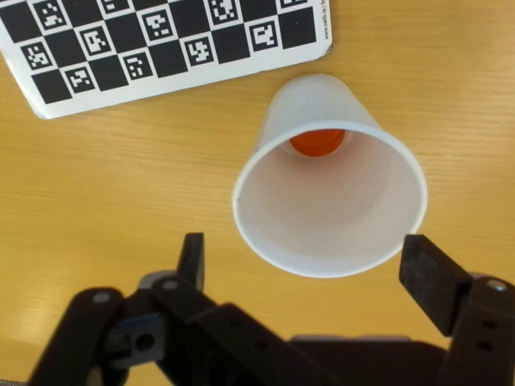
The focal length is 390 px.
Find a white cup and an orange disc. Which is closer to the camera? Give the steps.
White cup: pixel (330, 206), depth ≈ 23.5 cm
Orange disc: pixel (317, 143), depth ≈ 27.6 cm
Depths: 23.5 < 27.6
Answer: white cup
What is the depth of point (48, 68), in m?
0.248
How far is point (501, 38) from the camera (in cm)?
23.1
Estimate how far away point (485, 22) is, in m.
0.227
